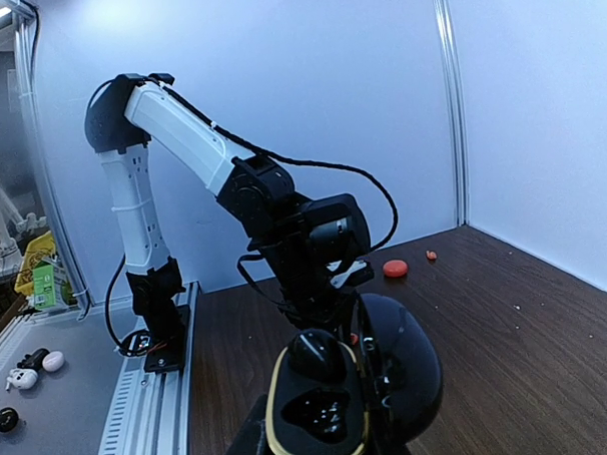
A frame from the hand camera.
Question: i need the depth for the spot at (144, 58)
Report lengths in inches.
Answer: 23.8

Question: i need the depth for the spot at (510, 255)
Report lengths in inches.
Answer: 25.3

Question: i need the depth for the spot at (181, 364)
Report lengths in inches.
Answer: 18.9

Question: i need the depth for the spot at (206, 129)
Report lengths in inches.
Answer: 14.8

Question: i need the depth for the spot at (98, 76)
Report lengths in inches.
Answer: 23.2

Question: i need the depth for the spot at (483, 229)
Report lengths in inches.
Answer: 32.2

